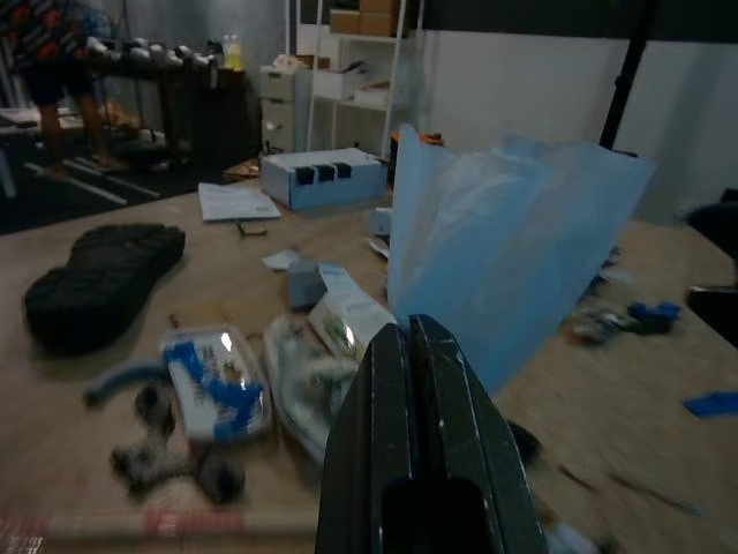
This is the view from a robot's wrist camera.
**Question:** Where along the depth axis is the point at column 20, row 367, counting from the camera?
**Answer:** Looks like 32.2 centimeters.

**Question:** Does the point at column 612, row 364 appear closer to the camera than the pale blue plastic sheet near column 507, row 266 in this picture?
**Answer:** no

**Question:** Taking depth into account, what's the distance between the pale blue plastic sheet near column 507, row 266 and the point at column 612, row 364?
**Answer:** Close to 30.3 centimeters.

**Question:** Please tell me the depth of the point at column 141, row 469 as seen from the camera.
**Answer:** It's roughly 24.6 centimeters from the lens.

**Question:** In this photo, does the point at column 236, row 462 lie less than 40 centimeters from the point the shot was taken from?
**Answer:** yes

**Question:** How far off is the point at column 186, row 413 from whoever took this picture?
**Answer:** Depth: 27.3 centimeters.

